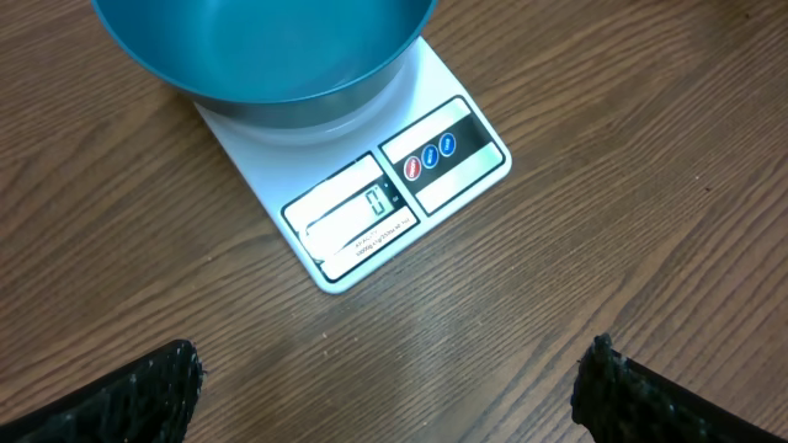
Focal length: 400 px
Question: From fingertips to the white scale near <360, 179>, what's the distance? Answer in centimetres. Return JSON.
Answer: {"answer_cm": 16.7}

